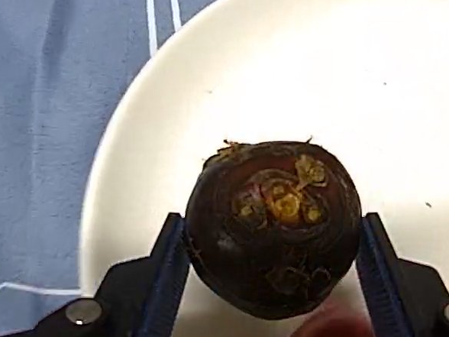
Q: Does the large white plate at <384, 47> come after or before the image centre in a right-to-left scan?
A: Before
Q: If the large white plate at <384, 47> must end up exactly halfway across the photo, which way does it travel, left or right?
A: Left
